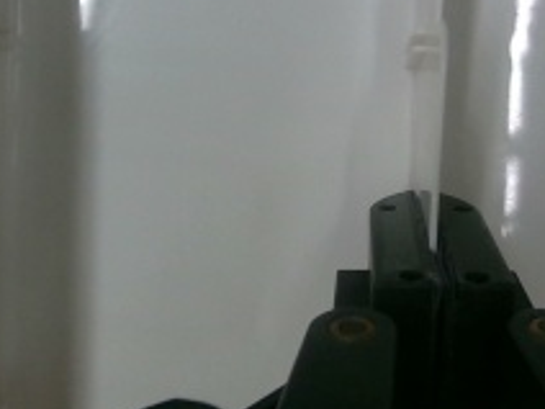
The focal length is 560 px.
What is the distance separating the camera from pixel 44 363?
18.7 cm

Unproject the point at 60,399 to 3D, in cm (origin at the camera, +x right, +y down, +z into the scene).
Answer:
(-6.6, 6.2, 18.8)

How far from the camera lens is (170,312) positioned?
18.1 centimetres

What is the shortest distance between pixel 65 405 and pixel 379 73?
0.143 meters

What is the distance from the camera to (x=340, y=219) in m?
0.169

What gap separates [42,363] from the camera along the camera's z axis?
0.187 m

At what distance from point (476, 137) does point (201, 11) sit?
92 mm

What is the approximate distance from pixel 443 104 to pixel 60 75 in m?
0.118

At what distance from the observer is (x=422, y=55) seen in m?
0.164

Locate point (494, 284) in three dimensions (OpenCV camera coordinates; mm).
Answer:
(33, 12, 80)

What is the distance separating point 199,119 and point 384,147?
5.8 centimetres

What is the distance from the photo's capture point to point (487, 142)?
163mm

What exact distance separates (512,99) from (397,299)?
107 millimetres

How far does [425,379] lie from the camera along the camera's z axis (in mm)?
82

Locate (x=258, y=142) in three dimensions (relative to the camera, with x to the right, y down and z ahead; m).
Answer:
(-0.004, -0.019, 0.174)

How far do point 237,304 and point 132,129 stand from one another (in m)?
0.063

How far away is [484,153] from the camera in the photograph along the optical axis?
0.534ft

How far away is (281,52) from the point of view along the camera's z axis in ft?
0.565
